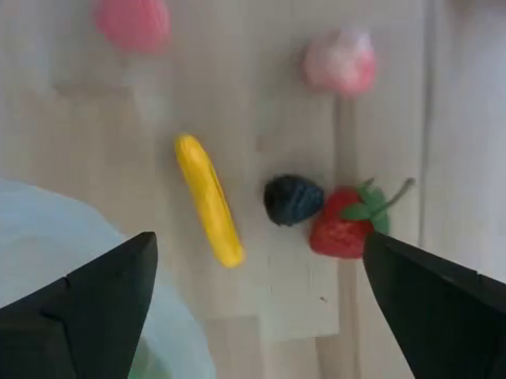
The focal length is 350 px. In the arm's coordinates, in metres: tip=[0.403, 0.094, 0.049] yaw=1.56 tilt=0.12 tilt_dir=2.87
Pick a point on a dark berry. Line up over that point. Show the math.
Dark berry: pixel (294, 200)
Going straight down, the gripper lands at: (255, 196)
Offset right in the picture ≈ 0.017 m
Offset up in the picture ≈ 0.000 m
Picture right, in the arm's axes = (cos(yaw), sin(yaw)) = (cos(1.56), sin(1.56)) = (0.011, 1.000)
Picture up, in the arm's axes = (-sin(yaw), cos(yaw)) = (-1.000, 0.011)
Move = offset right × picture right + offset up × picture up = 0.017 × (0.011, 1.000) + 0.000 × (-1.000, 0.011) = (0.000, 0.017) m
Target = tip + move = (0.403, 0.094) + (0.000, 0.017) = (0.403, 0.111) m
Distance to move = √(0.000² + 0.017²) = 0.017 m
Lined up already (within 0.02 m)? 0.017 < 0.02, so yes
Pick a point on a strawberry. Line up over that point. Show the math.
Strawberry: pixel (345, 223)
Going straight down, the gripper lands at: (255, 196)
Offset right in the picture ≈ 0.041 m
Offset up in the picture ≈ -0.011 m
Picture right, in the arm's axes = (cos(yaw), sin(yaw)) = (cos(1.56), sin(1.56)) = (0.011, 1.000)
Picture up, in the arm's axes = (-sin(yaw), cos(yaw)) = (-1.000, 0.011)
Move = offset right × picture right + offset up × picture up = 0.041 × (0.011, 1.000) + (-0.011) × (-1.000, 0.011) = (0.011, 0.041) m
Target = tip + move = (0.403, 0.094) + (0.011, 0.041) = (0.414, 0.135) m
Distance to move = √(0.011² + 0.041²) = 0.042 m
Lined up already (within 0.02 m)? 0.042 ≥ 0.02, so no
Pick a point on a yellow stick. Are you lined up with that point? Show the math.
Yellow stick: pixel (209, 214)
Going straight down, the gripper lands at: (255, 196)
Offset right in the picture ≈ -0.023 m
Offset up in the picture ≈ -0.008 m
Picture right, in the arm's axes = (cos(yaw), sin(yaw)) = (cos(1.56), sin(1.56)) = (0.011, 1.000)
Picture up, in the arm's axes = (-sin(yaw), cos(yaw)) = (-1.000, 0.011)
Move = offset right × picture right + offset up × picture up = -0.023 × (0.011, 1.000) + (-0.008) × (-1.000, 0.011) = (0.008, -0.023) m
Target = tip + move = (0.403, 0.094) + (0.008, -0.023) = (0.411, 0.071) m
Distance to move = √(0.008² + (-0.023)²) = 0.024 m
Lined up (within 0.02 m)? 0.024 ≥ 0.02, so no
